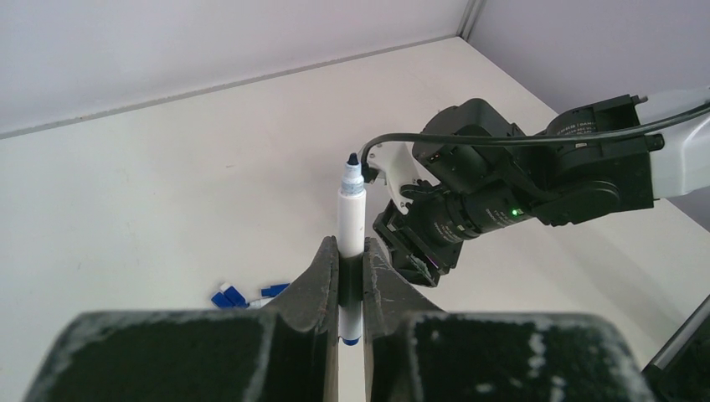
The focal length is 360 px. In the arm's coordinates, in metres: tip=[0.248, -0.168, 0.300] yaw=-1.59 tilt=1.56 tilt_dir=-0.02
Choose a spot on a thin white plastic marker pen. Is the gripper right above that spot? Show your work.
Thin white plastic marker pen: at (351, 193)
Going straight down, the gripper lands at: (314, 391)
Offset right in the picture ≈ -0.006 m (measured in the arm's xy plane; from this camera angle, the point appears right of the landing spot)
Offset up in the picture ≈ -0.008 m (measured in the arm's xy plane; from this camera angle, the point appears above the landing spot)
Picture right, in the arm's axes = (cos(yaw), sin(yaw)) = (cos(-1.59), sin(-1.59)) = (-0.019, -1.000)
Picture up, in the arm's axes = (-sin(yaw), cos(yaw)) = (1.000, -0.019)
Move = offset right * picture right + offset up * picture up = -0.006 * (-0.019, -1.000) + (-0.008) * (1.000, -0.019) = (-0.008, 0.006) m
Goal = tip + move = (0.248, -0.168) + (-0.008, 0.006) = (0.240, -0.162) m
Length of the move = sqrt((-0.008)^2 + 0.006^2) = 0.010 m
Lined up (within 0.02 m)? 0.010 < 0.02, so yes
